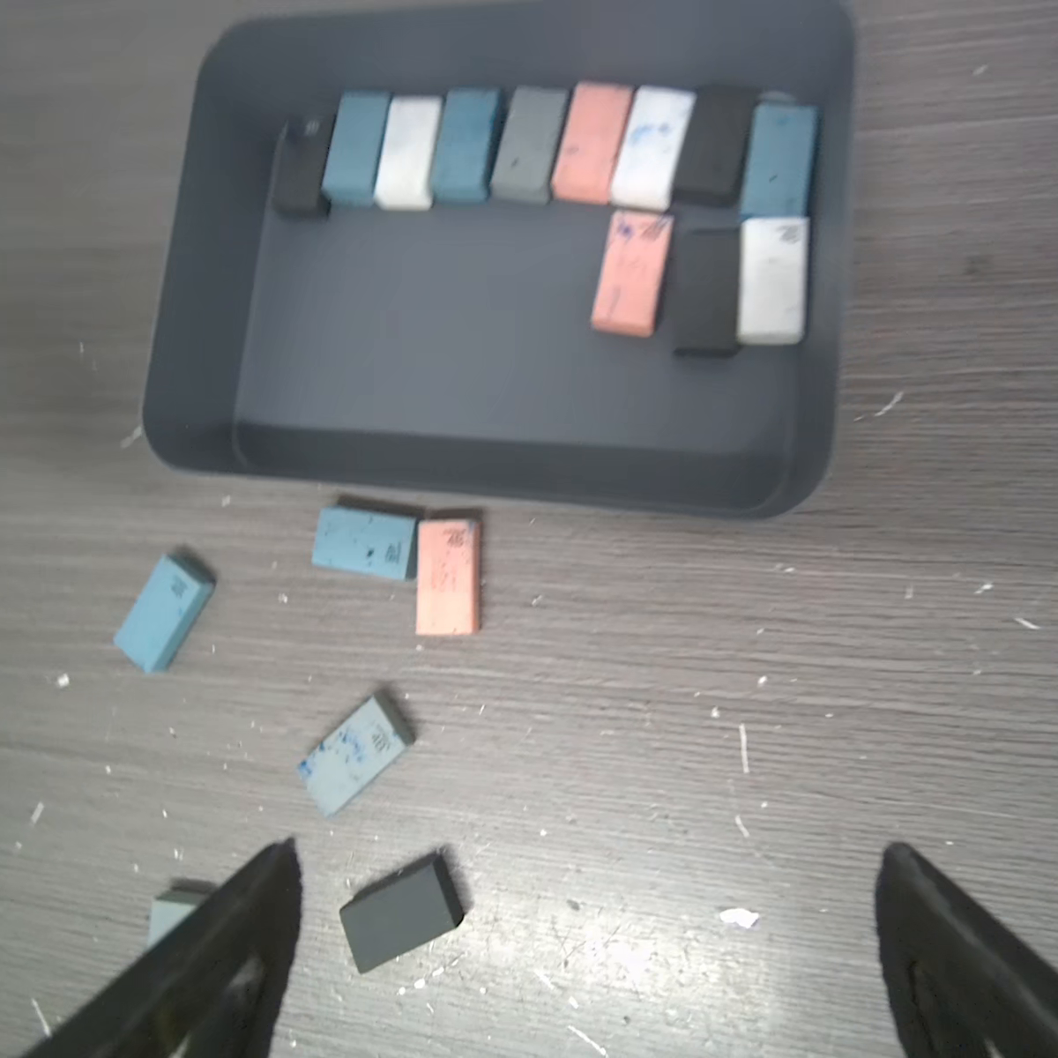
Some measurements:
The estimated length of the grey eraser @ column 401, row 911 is 4.7 centimetres.
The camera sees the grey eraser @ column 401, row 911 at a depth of 23.1 centimetres.
